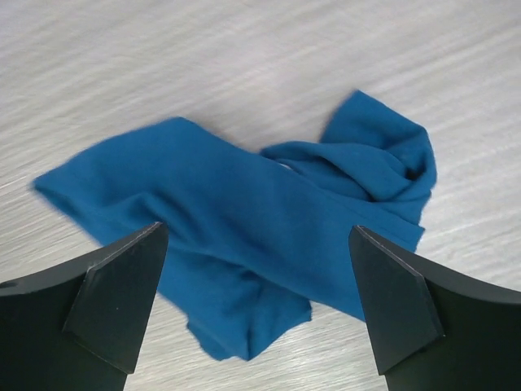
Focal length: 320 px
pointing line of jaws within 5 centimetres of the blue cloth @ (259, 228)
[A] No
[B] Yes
[A] No
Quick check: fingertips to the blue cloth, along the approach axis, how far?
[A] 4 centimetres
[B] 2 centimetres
[A] 4 centimetres
